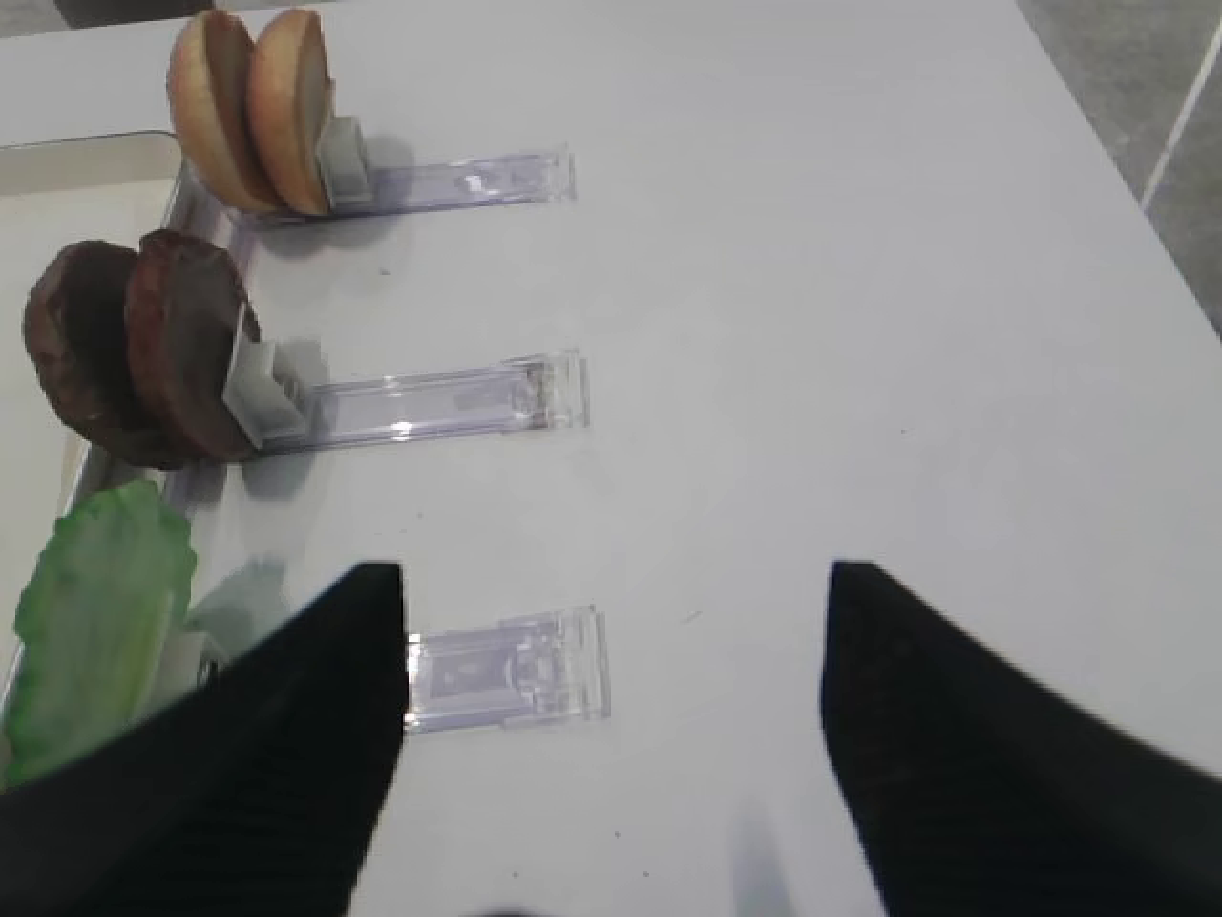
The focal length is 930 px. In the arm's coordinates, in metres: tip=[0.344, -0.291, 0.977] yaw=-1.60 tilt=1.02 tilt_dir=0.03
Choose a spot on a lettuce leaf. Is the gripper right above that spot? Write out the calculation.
Lettuce leaf: at (96, 619)
Where the gripper would land: (670, 907)
Gap right in the picture ≈ -0.159 m
Gap up in the picture ≈ 0.063 m
Picture right, in the arm's axes = (cos(yaw), sin(yaw)) = (cos(-1.60), sin(-1.60)) = (-0.029, -1.000)
Picture up, in the arm's axes = (-sin(yaw), cos(yaw)) = (1.000, -0.029)
Move = gap right × picture right + gap up × picture up = -0.159 × (-0.029, -1.000) + 0.063 × (1.000, -0.029) = (0.068, 0.157) m
Goal = tip + move = (0.344, -0.291) + (0.068, 0.157) = (0.412, -0.134) m
Distance to move = √(0.068² + 0.157²) = 0.171 m
Lined up (within 0.02 m)? 0.171 ≥ 0.02, so no
